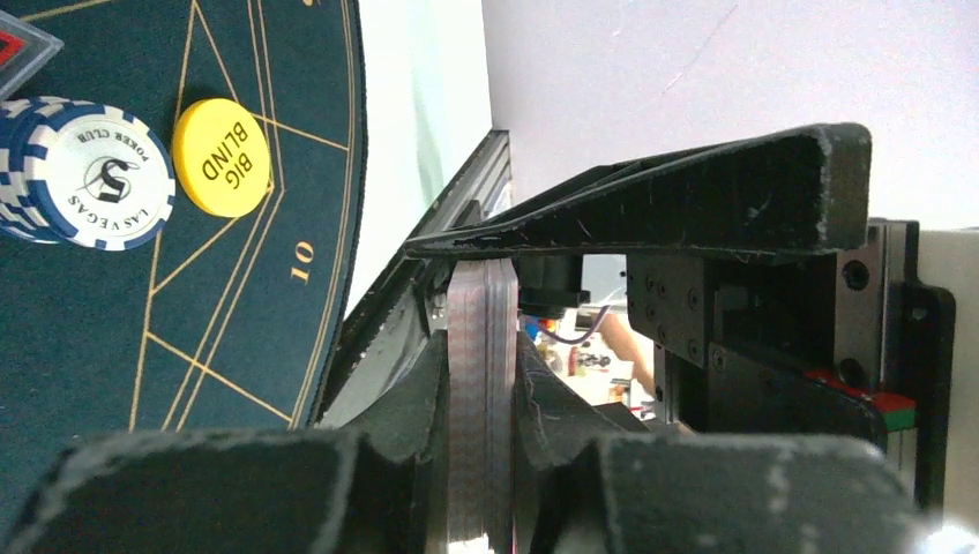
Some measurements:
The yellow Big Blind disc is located 14.6 cm from the end effector's fingertips.
